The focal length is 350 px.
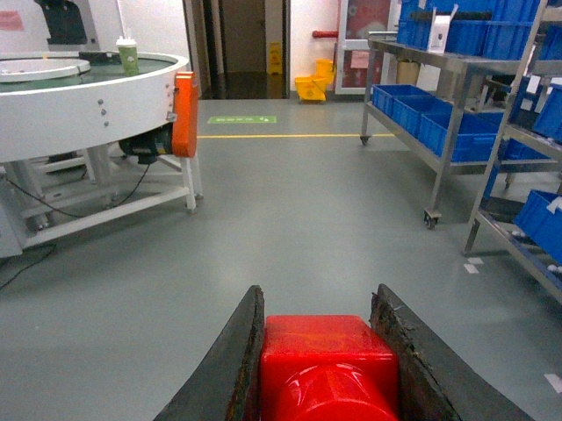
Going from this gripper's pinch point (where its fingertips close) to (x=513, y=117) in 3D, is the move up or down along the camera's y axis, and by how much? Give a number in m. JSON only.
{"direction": "up", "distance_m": 0.445}

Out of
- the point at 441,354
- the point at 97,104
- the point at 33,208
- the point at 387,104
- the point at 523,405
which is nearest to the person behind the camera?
the point at 441,354

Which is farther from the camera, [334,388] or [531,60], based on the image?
[531,60]

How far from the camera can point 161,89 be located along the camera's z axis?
1700 mm

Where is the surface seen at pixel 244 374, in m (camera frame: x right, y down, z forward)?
(-0.008, 0.029, 0.067)

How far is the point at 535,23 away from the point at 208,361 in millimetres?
1737

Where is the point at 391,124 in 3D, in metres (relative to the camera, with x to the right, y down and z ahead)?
(0.767, -0.683, 2.564)

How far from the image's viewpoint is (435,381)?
0.215ft

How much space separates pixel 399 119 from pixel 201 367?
2665 millimetres

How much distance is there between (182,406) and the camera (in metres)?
0.060

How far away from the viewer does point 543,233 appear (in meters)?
1.445

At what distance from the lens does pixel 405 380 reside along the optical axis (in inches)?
2.97

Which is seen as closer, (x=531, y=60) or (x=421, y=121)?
(x=531, y=60)

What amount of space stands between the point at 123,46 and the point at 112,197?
38.96 inches

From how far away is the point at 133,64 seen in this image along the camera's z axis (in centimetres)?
169.0

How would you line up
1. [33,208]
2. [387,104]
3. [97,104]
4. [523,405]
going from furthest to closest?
[387,104] → [33,208] → [97,104] → [523,405]

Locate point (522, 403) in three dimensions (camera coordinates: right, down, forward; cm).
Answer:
(77.3, 60.6, 115.3)

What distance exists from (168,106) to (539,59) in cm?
179.2

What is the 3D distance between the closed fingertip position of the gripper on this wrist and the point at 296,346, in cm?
2.1

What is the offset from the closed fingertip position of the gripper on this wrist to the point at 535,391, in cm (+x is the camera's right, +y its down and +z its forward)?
(83.4, 56.2, 109.1)

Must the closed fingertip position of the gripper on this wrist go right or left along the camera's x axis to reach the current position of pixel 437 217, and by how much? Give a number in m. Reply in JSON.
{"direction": "right", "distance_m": 0.852}

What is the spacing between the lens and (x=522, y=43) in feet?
5.439

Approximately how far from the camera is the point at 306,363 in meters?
0.079

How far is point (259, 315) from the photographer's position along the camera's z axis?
0.262 feet

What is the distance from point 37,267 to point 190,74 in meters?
1.229

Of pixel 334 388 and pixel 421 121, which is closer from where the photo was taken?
pixel 334 388

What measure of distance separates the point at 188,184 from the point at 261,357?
214.1cm
